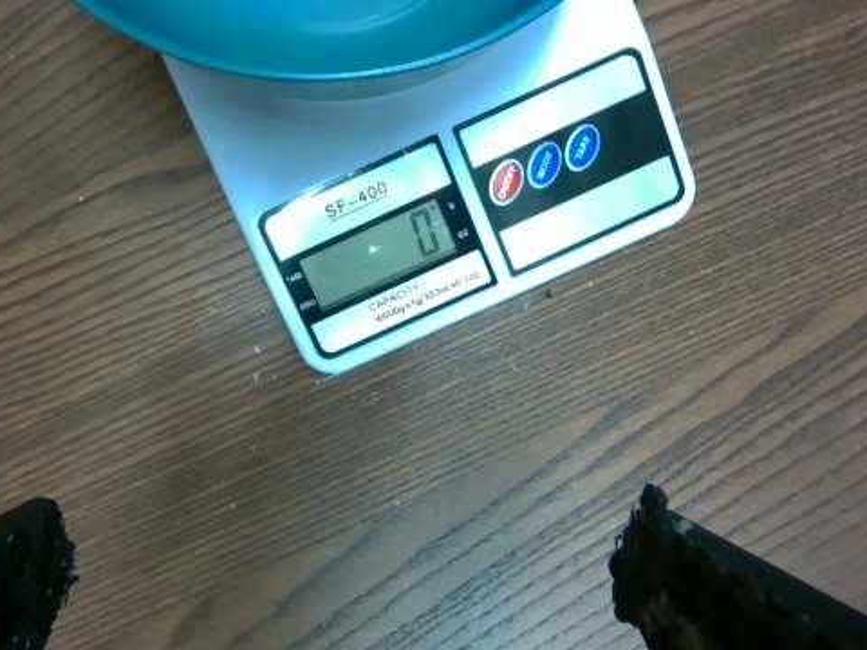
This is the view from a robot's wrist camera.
**Question:** With a tolerance of 20 millimeters, is the gripper pointed at the scale at (423, 197)?
Options: Yes | No
**Answer:** No

**Question:** How do I get my jaws over to the blue scoop at (268, 38)? Need all three directions.
Options: 27 millimeters left, 72 millimeters down and 134 millimeters forward | 27 millimeters right, 72 millimeters up and 134 millimeters forward | 27 millimeters right, 72 millimeters down and 134 millimeters forward | 27 millimeters left, 72 millimeters up and 134 millimeters forward
**Answer:** 27 millimeters left, 72 millimeters up and 134 millimeters forward

**Question:** How far is it, along the gripper's heading, from the fingertips to the scale at (423, 197)?
Options: 130 millimeters | 81 millimeters
**Answer:** 130 millimeters

